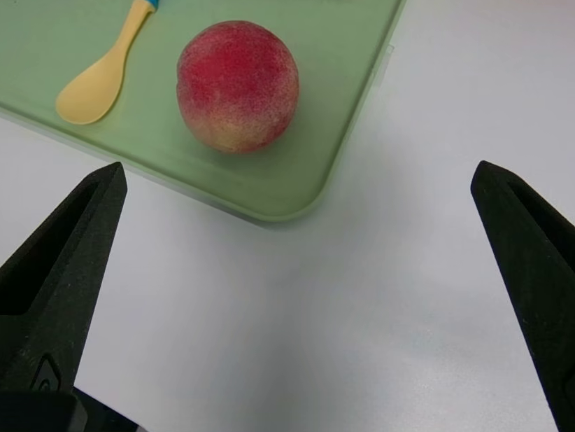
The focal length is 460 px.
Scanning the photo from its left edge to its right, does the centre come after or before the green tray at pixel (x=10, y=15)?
After

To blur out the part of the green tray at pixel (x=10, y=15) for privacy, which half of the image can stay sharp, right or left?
Right

